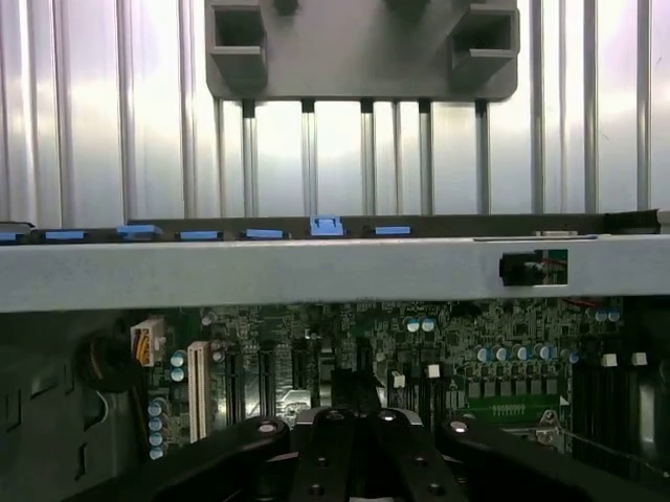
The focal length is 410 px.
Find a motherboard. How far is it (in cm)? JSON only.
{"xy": [494, 360], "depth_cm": 26.7}
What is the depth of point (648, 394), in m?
0.270
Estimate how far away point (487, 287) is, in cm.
11.3
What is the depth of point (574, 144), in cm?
28.8
